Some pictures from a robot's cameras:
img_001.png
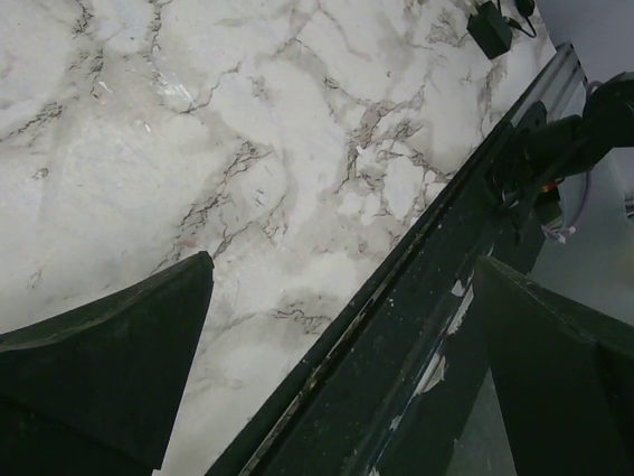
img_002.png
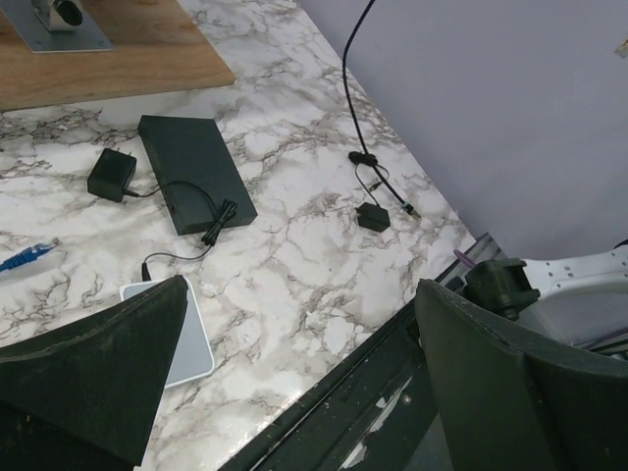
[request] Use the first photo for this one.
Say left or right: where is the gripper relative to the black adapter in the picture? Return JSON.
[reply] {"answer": "left"}
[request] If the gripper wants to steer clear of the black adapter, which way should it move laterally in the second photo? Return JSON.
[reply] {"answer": "right"}
